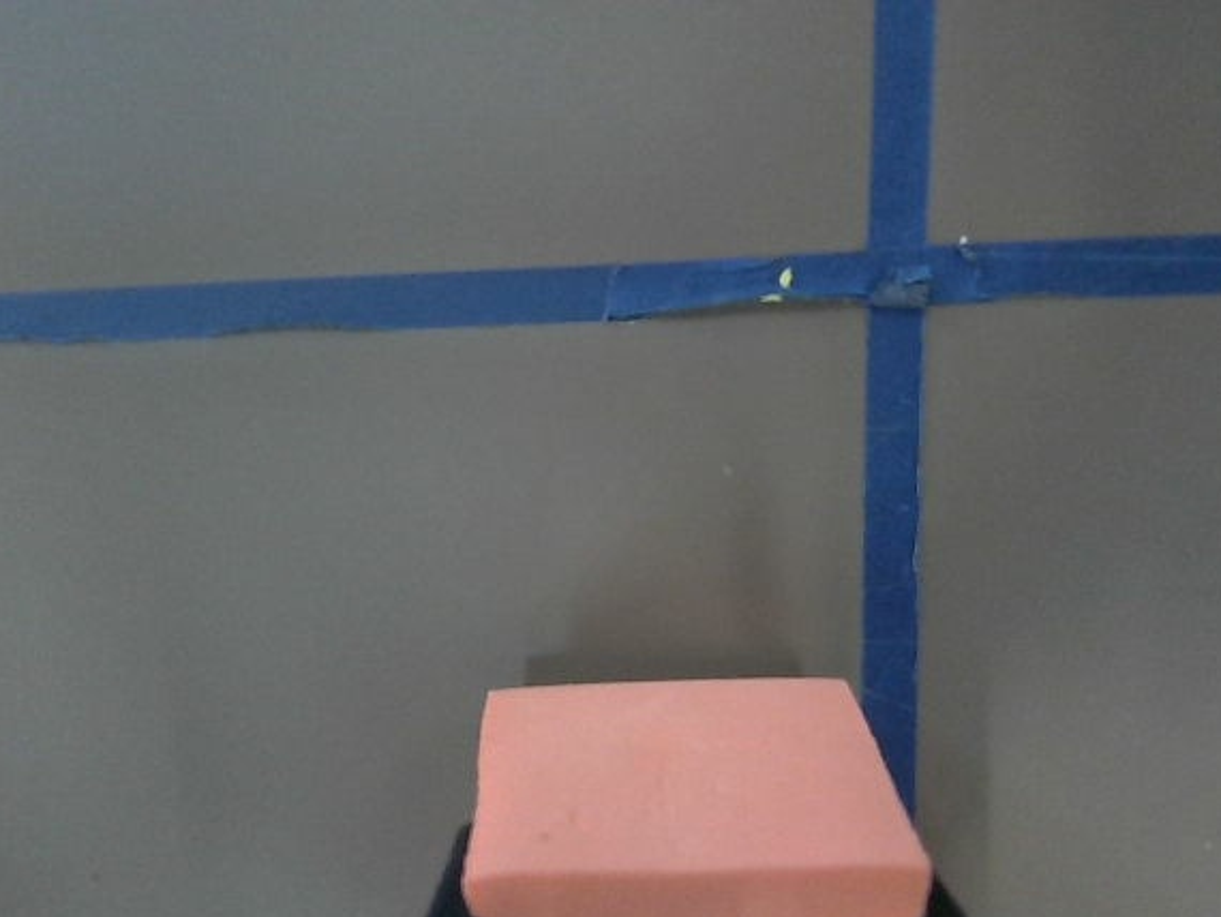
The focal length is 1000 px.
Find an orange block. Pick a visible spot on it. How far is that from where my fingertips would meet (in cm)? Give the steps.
Where the fingertips would meet: pixel (677, 876), depth ≈ 16.0 cm
Orange block: pixel (697, 855), depth ≈ 12.6 cm
Ahead = object depth - fingertip depth = 12.6 - 16.0 = -3.4 cm
Right of the fingertips ≈ 0.0 cm
Down from the fingertips ≈ -1.5 cm
Straight-line distance = √(ahead² + right² + down²) = √((-3.4)² + 0.0² + (-1.5)²) = 3.7 cm
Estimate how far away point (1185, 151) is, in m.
0.166
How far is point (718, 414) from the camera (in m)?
0.179
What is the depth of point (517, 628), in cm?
18.7
